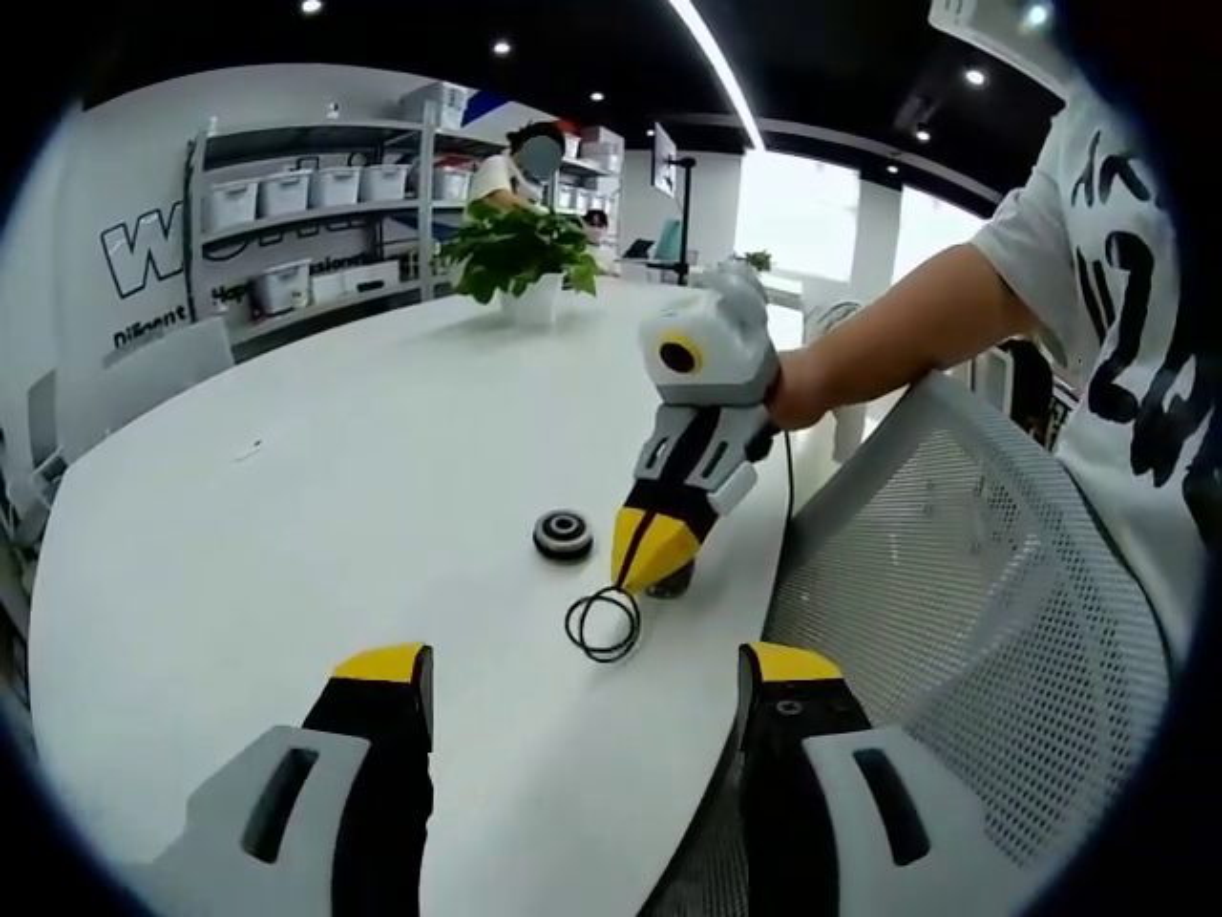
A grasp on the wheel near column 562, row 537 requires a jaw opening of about 4 centimetres.
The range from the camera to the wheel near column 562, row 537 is 28 centimetres.
